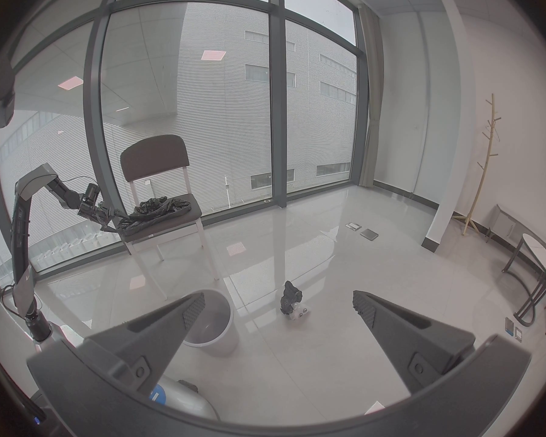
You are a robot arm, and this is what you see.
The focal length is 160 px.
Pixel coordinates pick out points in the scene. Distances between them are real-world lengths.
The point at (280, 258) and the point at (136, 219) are 0.8 meters apart.
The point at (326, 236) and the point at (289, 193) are 0.8 meters apart.
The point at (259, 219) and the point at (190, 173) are 0.7 meters apart.
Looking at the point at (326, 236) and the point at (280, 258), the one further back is the point at (326, 236).
